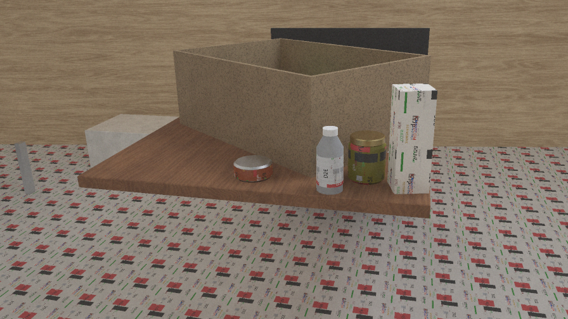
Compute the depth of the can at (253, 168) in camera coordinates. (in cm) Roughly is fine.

around 105 cm

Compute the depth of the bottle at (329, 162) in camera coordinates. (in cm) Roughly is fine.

around 97 cm

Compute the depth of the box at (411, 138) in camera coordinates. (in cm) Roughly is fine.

around 95 cm

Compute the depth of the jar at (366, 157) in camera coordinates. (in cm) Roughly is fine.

around 101 cm

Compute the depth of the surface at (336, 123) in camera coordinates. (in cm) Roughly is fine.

around 109 cm

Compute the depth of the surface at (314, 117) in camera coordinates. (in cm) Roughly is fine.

around 104 cm

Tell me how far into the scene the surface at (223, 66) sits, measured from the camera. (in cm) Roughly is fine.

around 125 cm

